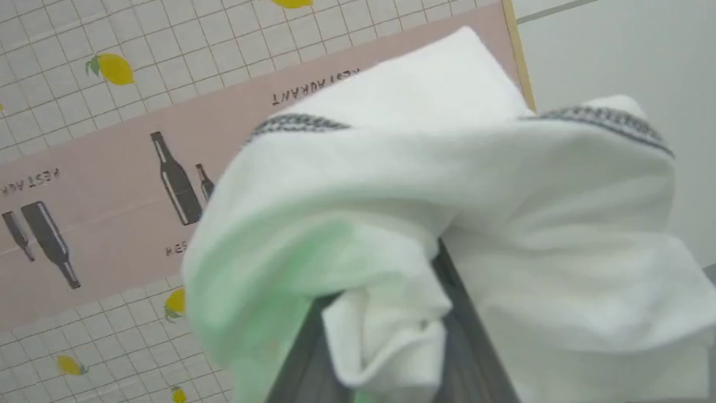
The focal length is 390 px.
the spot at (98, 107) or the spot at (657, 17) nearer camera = the spot at (98, 107)
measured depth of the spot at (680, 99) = 0.921 metres
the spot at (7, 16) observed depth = 0.529 metres
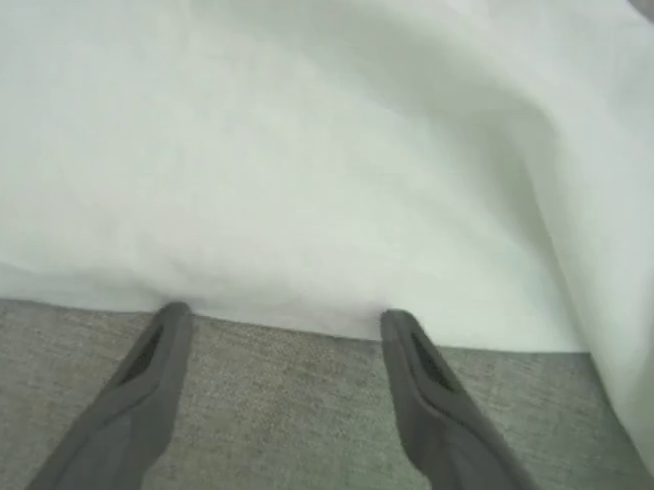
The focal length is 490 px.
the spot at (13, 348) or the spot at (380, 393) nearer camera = the spot at (13, 348)
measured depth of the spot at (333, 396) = 0.122 metres
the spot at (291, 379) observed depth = 0.119 metres
